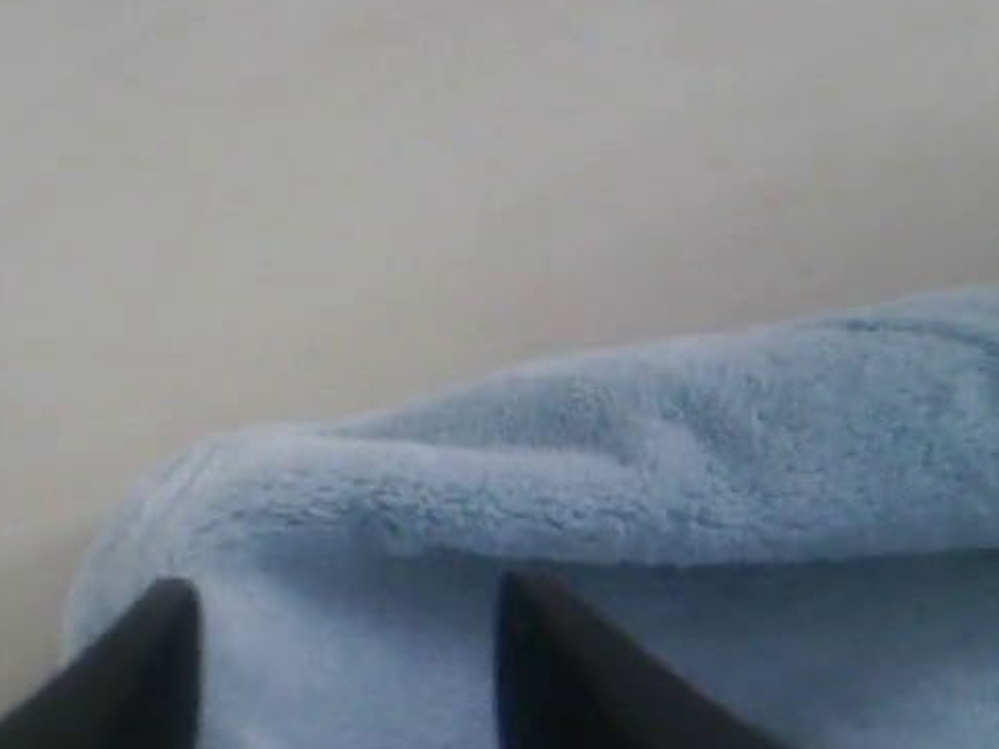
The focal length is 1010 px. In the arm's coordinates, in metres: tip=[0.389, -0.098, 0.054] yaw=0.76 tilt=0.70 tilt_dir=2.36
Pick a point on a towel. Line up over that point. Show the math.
Towel: pixel (780, 501)
Going straight down, the gripper lands at: (365, 713)
Error right in the picture ≈ 0.066 m
Error up in the picture ≈ 0.032 m
Picture right, in the arm's axes = (cos(yaw), sin(yaw)) = (cos(0.76), sin(0.76)) = (0.725, 0.689)
Picture up, in the arm's axes = (-sin(yaw), cos(yaw)) = (-0.689, 0.725)
Move = error right * picture right + error up * picture up = 0.066 * (0.725, 0.689) + 0.032 * (-0.689, 0.725) = (0.026, 0.069) m
Goal = tip + move = (0.389, -0.098) + (0.026, 0.069) = (0.415, -0.029) m
Length of the move = sqrt(0.026^2 + 0.069^2) = 0.074 m
Lined up already (within 0.02 m)? 0.074 >= 0.02, so no
